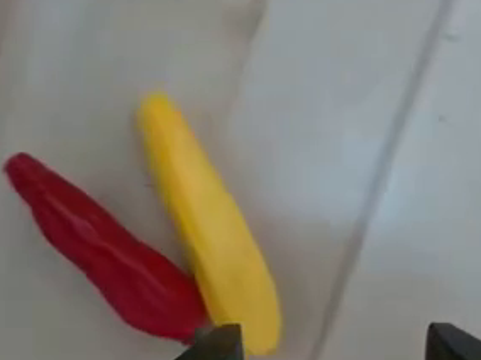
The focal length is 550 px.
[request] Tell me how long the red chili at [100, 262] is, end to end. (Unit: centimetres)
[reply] 5.2 centimetres
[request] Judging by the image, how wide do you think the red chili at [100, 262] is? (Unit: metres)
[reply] 0.014 metres
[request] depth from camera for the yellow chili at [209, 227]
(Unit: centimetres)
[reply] 12.4 centimetres
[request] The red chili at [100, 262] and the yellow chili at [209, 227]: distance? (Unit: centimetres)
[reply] 2.6 centimetres
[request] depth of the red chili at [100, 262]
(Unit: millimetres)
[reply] 123 millimetres
